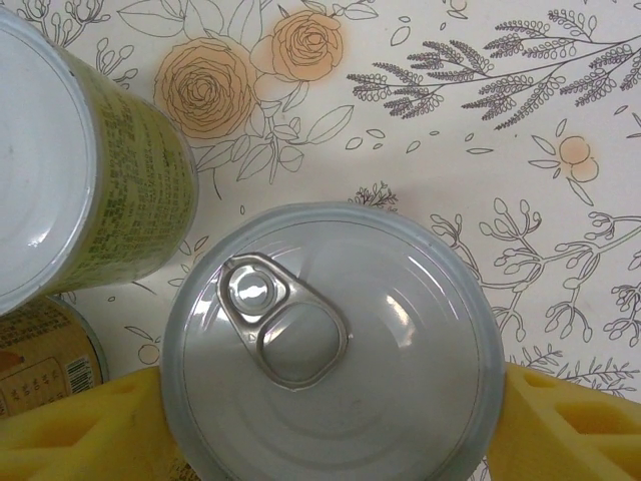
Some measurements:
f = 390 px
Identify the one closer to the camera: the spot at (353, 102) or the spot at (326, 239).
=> spot at (326, 239)
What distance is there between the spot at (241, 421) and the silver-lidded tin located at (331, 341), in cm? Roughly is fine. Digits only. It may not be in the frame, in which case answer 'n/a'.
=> 3
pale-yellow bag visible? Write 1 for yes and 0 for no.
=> 0
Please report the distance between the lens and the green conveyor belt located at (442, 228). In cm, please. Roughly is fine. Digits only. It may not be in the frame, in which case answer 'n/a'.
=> n/a
